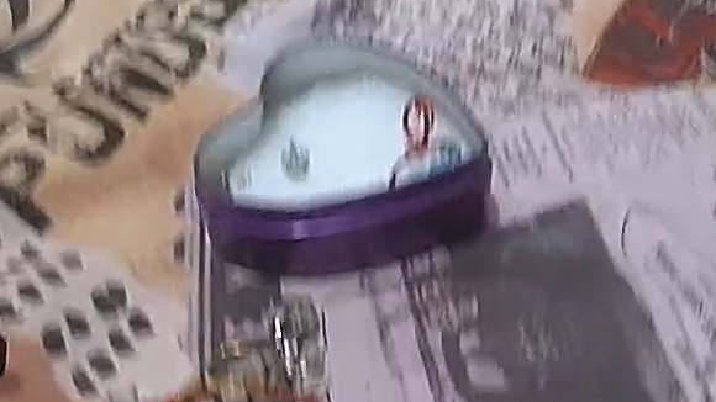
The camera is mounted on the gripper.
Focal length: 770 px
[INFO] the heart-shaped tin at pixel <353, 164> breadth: 10 centimetres
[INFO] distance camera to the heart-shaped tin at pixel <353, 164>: 26 centimetres
